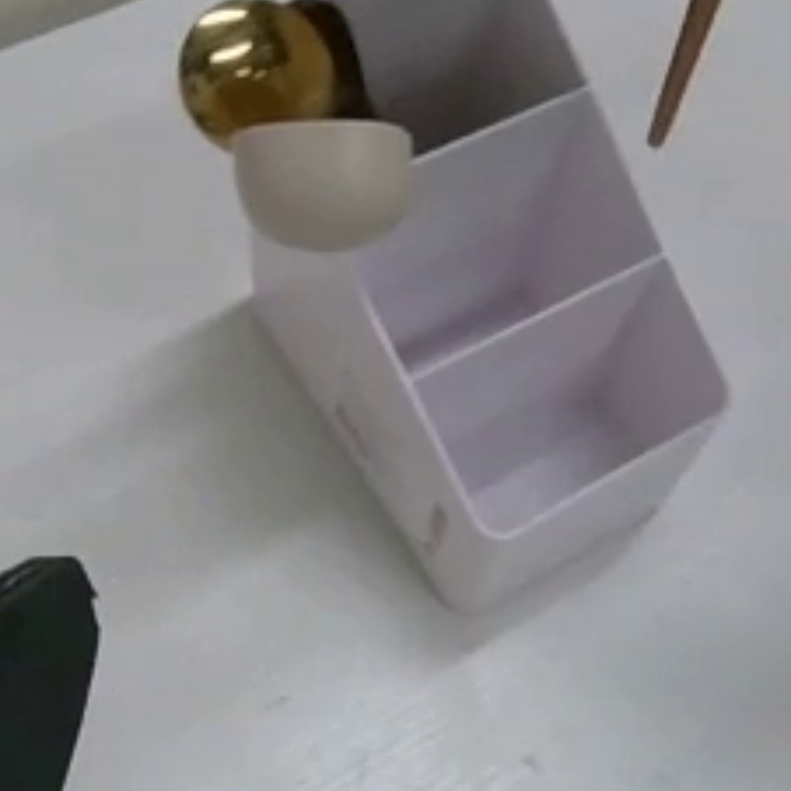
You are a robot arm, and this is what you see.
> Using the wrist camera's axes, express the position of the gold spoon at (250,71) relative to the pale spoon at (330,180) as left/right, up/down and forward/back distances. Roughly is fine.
left 2 centimetres, up 3 centimetres and forward 1 centimetre
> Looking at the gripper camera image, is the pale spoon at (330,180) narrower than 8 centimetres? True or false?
true
